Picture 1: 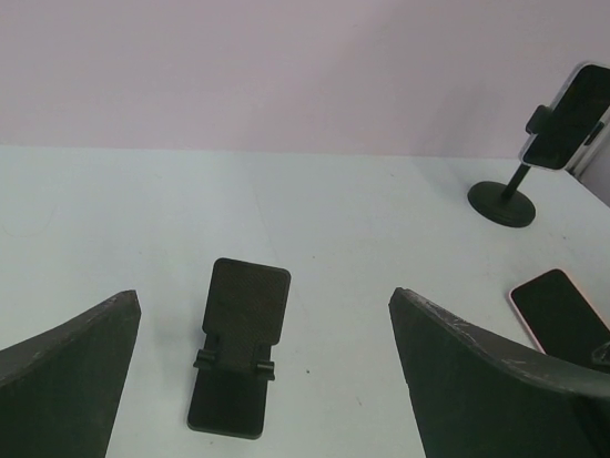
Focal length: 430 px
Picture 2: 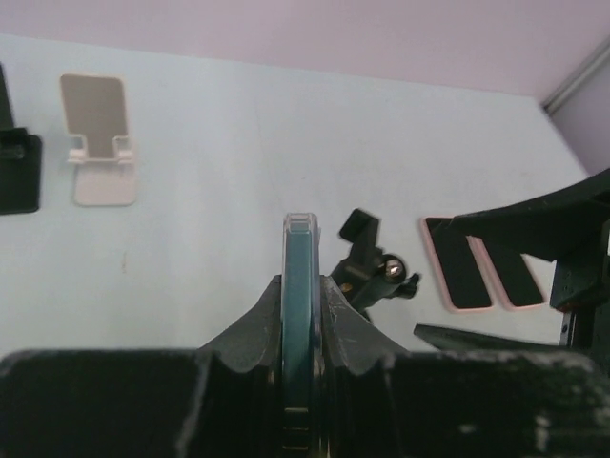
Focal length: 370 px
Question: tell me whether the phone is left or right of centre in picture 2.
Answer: right

